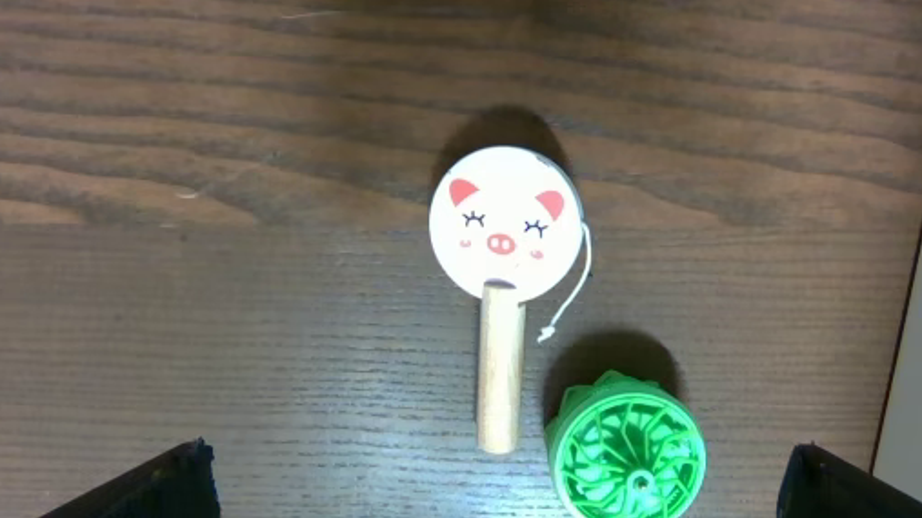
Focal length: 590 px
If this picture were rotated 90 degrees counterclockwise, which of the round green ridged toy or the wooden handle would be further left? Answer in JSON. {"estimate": "the wooden handle"}
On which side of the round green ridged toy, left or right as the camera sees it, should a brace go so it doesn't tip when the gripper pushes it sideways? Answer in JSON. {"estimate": "right"}
